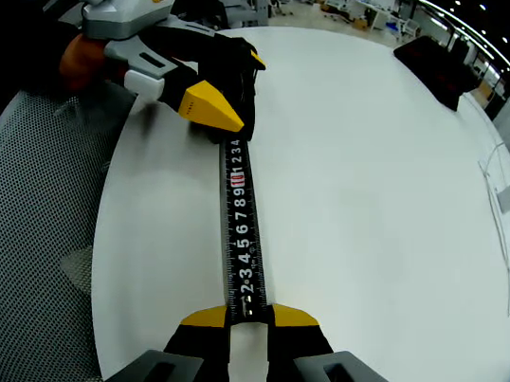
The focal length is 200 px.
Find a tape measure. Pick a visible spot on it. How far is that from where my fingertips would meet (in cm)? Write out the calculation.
Where the fingertips would meet: at (255, 297), depth ≈ 12.5 cm
Tape measure: at (245, 291), depth ≈ 10.7 cm
Ahead = object depth - fingertip depth = 10.7 - 12.5 = -1.8 cm
Right of the fingertips ≈ -0.6 cm
Down from the fingertips ≈ -1.3 cm
Distance = √(ahead² + right² + down²) = √((-1.8)² + (-0.6)² + (-1.3)²) = 2.3 cm
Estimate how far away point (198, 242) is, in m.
0.145
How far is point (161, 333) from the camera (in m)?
0.116
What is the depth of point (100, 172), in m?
0.194
